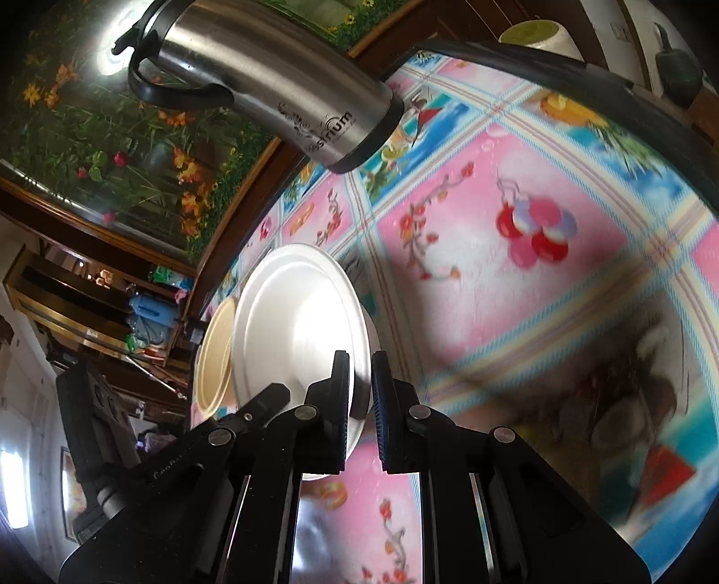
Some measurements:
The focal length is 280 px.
How far back from the lens is the point at (536, 415)?
[A] 58mm
[B] 86mm
[C] 189mm
[D] 127mm
[B] 86mm
How far back from the lens is the point at (534, 267)?
[A] 108mm
[B] 478mm
[C] 227mm
[A] 108mm
How far back from the lens is the point at (552, 338)?
[A] 92mm
[B] 56mm
[A] 92mm
How far back from the lens is the point at (264, 85)?
[A] 188mm
[B] 700mm
[C] 363mm
[D] 1349mm
[A] 188mm
How far back from the lens is the point at (471, 419)?
[A] 459mm
[B] 283mm
[C] 107mm
[D] 174mm
[C] 107mm
How far back from the lens is the point at (332, 483)?
[A] 151mm
[B] 238mm
[A] 151mm
Give the 3D distance separating the point at (256, 99) and the point at (552, 338).
[A] 468mm
[B] 286mm
[C] 175mm
[B] 286mm
